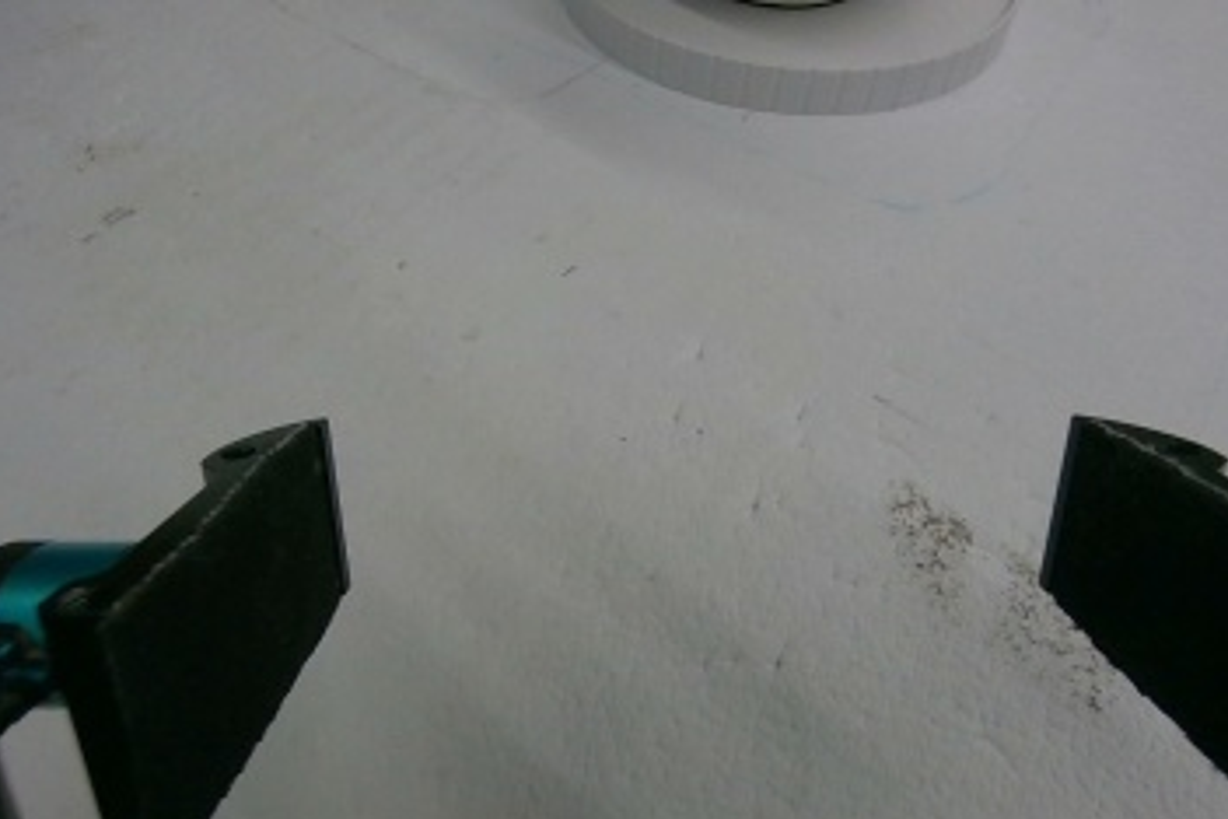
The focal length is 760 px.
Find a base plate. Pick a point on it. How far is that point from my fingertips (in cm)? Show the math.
Where the fingertips would meet: at (671, 463), depth ≈ 11.2 cm
Base plate: at (799, 57), depth ≈ 23.7 cm
Ahead = object depth − fingertip depth = 23.7 − 11.2 = 12.5 cm
Right of the fingertips ≈ 5.0 cm
Down from the fingertips ≈ -12.0 cm
Distance = √(ahead² + right² + down²) = √(12.5² + 5.0² + (-12.0)²) = 18.0 cm
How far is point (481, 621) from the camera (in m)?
0.146
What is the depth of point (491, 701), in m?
0.137
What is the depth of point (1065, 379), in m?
0.182
